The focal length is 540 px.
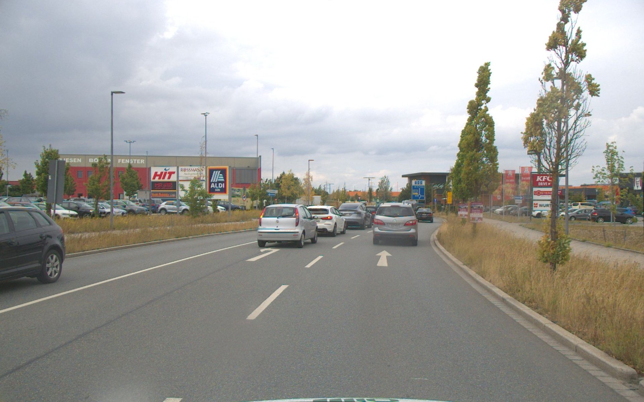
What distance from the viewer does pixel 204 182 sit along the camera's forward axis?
158 feet

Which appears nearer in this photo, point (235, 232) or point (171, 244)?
point (171, 244)

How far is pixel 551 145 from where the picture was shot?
11348 mm

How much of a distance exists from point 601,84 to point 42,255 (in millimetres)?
11069

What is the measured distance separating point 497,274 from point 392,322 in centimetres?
452

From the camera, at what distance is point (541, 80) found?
1091cm

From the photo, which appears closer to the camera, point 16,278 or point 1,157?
point 16,278

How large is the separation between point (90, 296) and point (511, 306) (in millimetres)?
6713

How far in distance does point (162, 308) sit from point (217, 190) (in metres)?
40.8

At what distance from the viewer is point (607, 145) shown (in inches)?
1271

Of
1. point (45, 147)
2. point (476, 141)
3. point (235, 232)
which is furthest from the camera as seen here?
point (45, 147)

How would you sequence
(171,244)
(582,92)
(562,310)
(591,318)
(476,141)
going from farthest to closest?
1. (476,141)
2. (171,244)
3. (582,92)
4. (562,310)
5. (591,318)

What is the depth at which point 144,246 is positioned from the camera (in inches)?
803

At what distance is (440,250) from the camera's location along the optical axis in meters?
19.2

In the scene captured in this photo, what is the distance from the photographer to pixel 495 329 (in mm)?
6843

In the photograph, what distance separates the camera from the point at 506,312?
26.0ft

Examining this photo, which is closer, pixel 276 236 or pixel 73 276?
pixel 73 276

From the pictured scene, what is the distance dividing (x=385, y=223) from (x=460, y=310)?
12.3m

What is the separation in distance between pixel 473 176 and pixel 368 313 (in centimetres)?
1638

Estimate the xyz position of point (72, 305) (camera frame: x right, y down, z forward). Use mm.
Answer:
(-3756, 1515, 7992)

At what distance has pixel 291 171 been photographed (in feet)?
219

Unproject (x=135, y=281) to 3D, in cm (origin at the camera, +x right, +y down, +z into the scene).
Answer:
(-375, 156, 1058)

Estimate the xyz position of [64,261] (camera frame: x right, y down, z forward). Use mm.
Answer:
(-5206, 1208, 10724)
